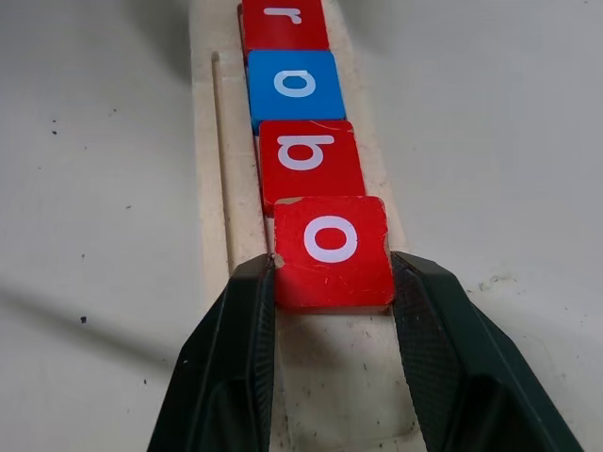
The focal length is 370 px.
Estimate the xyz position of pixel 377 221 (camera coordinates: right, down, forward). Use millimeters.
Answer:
(21, -1, 97)

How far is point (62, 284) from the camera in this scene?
101 millimetres

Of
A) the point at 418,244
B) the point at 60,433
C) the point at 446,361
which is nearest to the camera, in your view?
the point at 446,361

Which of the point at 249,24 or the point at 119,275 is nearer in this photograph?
the point at 119,275

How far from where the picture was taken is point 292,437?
0.089 metres

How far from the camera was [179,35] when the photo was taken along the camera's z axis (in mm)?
142

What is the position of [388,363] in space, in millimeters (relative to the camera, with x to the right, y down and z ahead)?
(25, 36, 99)

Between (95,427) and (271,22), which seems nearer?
(95,427)

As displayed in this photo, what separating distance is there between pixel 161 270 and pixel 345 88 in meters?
0.090

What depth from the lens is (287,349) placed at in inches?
3.85

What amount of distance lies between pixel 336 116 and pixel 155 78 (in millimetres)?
67

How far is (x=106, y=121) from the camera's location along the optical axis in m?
0.123

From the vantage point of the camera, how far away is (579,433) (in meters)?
0.098

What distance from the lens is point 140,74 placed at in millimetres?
132

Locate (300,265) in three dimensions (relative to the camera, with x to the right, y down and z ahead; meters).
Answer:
(0.001, 0.009, 0.091)

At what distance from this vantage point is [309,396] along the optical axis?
0.093 m

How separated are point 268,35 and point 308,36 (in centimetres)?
1.4

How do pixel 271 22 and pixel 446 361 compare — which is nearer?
pixel 446 361

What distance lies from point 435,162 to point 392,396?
7.8cm

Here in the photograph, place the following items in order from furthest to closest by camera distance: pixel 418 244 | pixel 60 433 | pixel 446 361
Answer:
pixel 418 244
pixel 60 433
pixel 446 361

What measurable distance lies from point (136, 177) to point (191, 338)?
0.227ft

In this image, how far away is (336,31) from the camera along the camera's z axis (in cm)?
14.8
